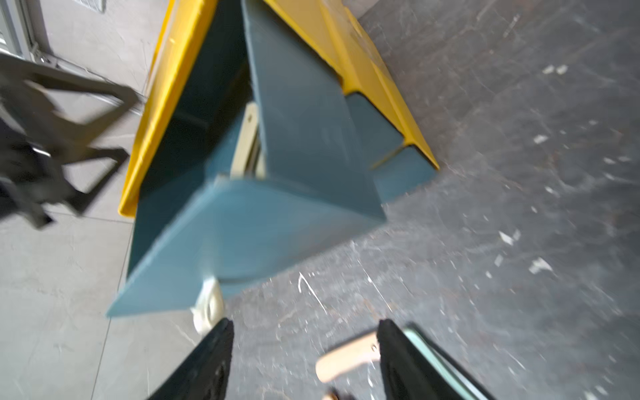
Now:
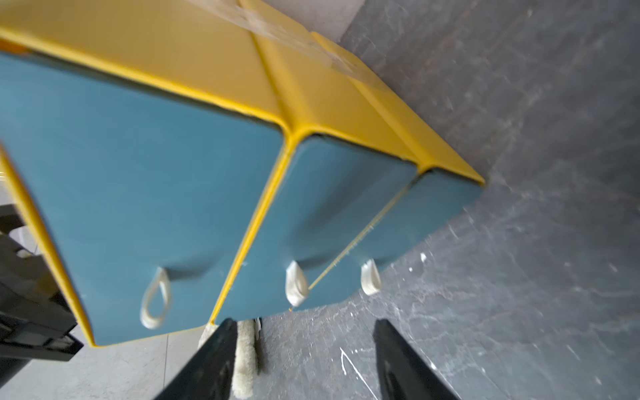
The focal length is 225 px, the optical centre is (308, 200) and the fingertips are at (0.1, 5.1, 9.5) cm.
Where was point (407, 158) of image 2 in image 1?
[400, 130]
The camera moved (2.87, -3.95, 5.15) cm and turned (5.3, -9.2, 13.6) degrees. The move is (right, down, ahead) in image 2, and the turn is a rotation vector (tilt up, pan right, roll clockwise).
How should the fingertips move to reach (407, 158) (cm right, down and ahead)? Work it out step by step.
Match in image 1: (400, 130)
Lens distortion: small, but non-square pixels can throw off triangulation
Depth ~ 10.8 cm
Right of the camera = (x - centre x) * depth / focal length = (407 - 308) * 10.8 / 225 = 4.8 cm
Down from the camera = (y - centre y) * depth / focal length = (158 - 200) * 10.8 / 225 = -2.0 cm
From the fingertips = (right, down, depth) - fingertips = (4.8, -2.0, 10.8) - (0.1, 5.1, 9.5) = (4.7, -7.1, 1.3) cm
If I closed now, would that point be between the fingertips? no
